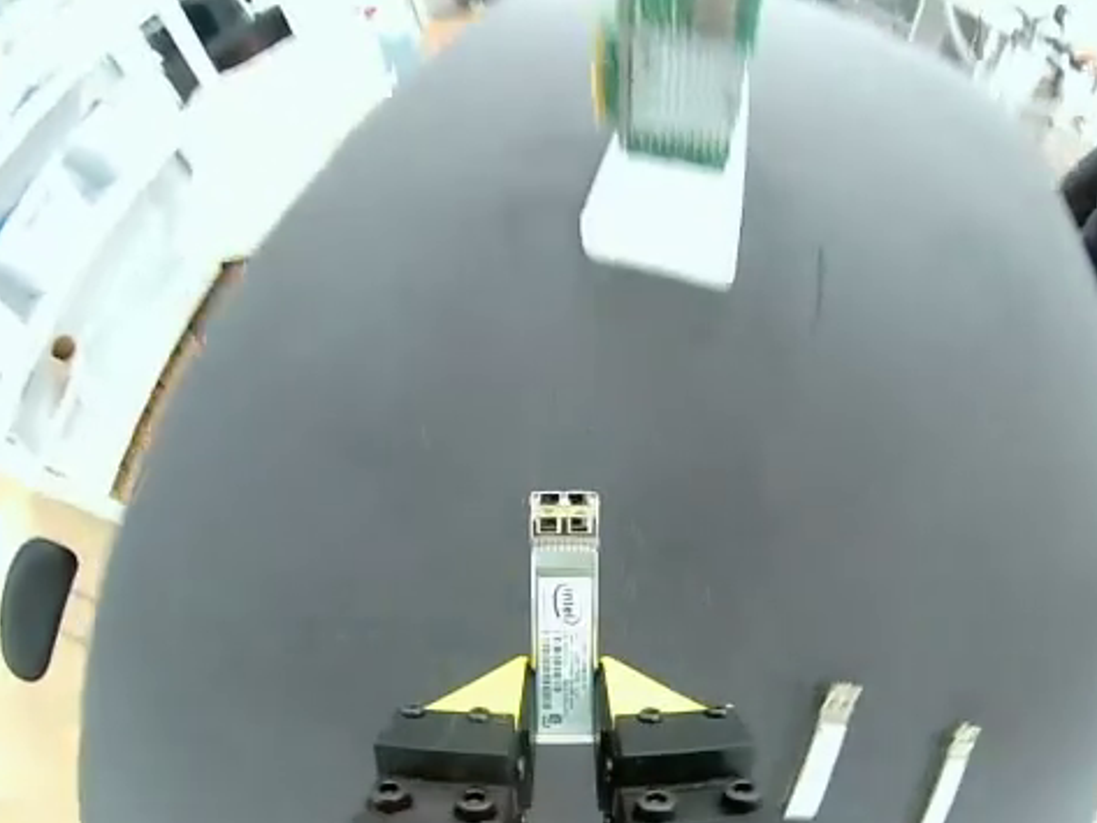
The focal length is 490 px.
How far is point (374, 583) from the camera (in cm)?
18.9
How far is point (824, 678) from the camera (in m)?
0.166
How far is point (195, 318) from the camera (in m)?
1.112
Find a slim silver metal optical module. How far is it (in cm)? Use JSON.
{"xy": [564, 515], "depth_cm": 11.0}
